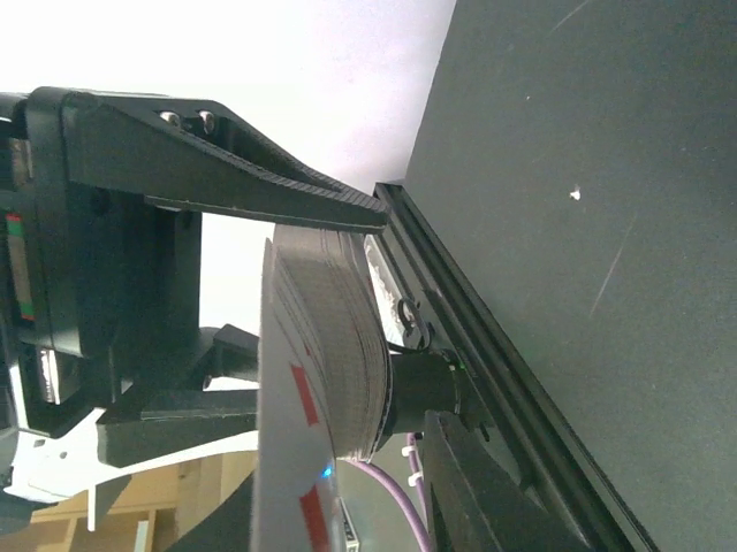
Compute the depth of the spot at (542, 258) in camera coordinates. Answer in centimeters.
29.3
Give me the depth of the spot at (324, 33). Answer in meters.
0.476
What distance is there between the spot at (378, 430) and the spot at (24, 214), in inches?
4.1
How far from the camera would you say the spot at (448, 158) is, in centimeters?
42.3
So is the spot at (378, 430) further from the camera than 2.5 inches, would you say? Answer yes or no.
yes
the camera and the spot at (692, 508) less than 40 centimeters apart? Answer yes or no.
yes
